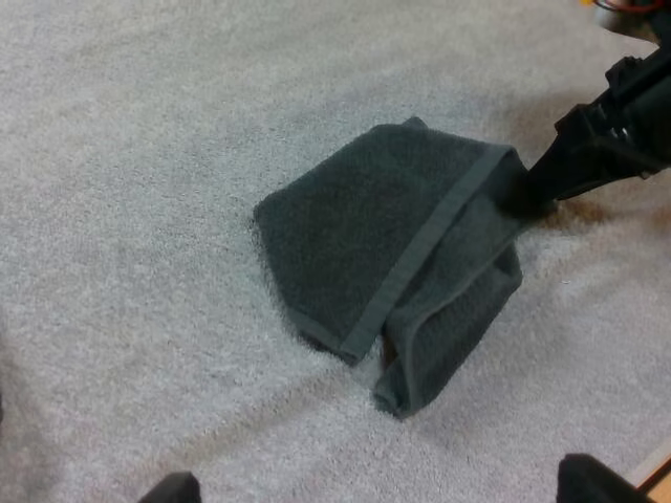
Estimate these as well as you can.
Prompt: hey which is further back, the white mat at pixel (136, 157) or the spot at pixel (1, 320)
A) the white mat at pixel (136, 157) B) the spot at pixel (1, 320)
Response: A)

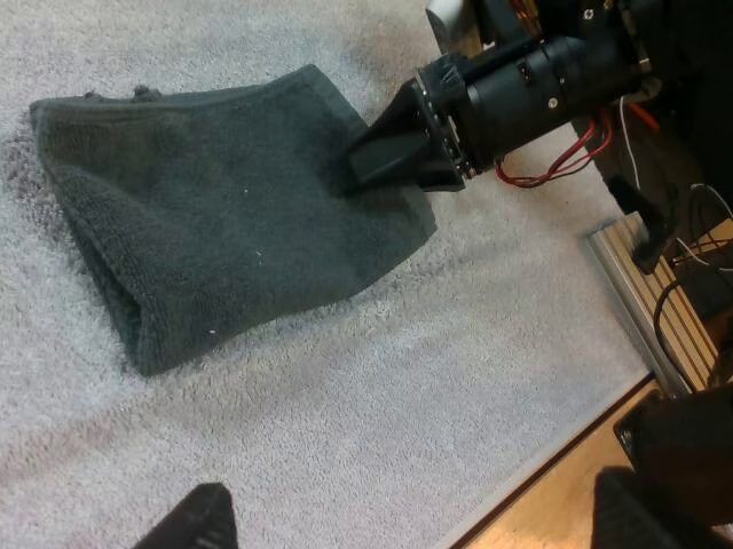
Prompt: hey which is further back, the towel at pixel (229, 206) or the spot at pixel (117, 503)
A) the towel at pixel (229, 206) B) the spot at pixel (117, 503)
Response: A)

